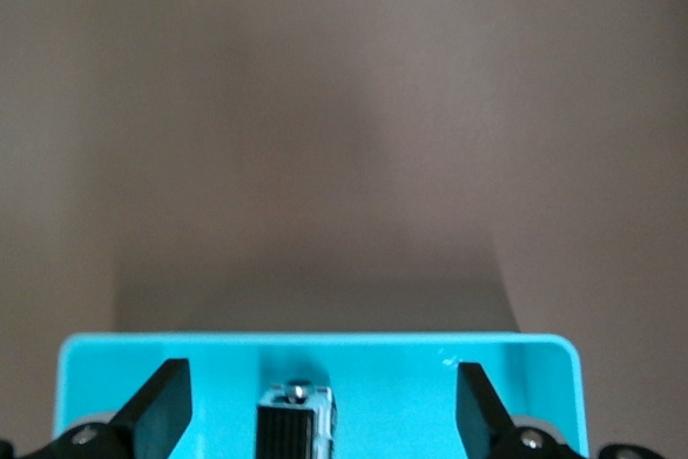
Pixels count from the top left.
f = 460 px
> Compared with the jaws, is the turquoise bin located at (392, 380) on the left or the right? Answer in a sentence.
With respect to the fingers, the turquoise bin is located on the right.
> What is the projected distance from the fingertips to the turquoise bin along the approach direction (inches)? A rough figure will do. Answer in a sentence.
The approach-axis offset between the TCP and the turquoise bin is 8 in.
> Vertical misalignment, gripper frame, to the turquoise bin: how much and which way (inches)? A rough figure will do. Answer in a sentence.
In the end effector's frame, the turquoise bin's up/down displacement from the approach line is 4 in down.
